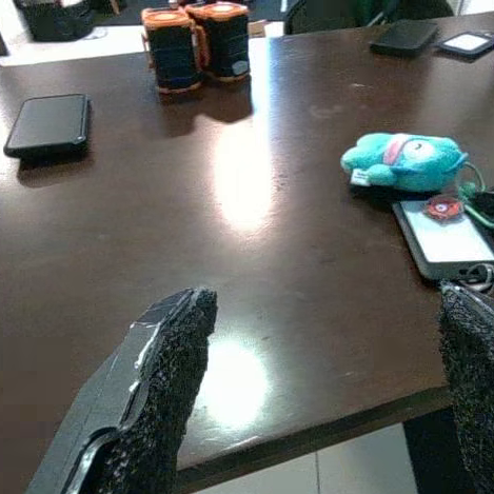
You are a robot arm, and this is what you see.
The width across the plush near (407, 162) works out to 5 centimetres.
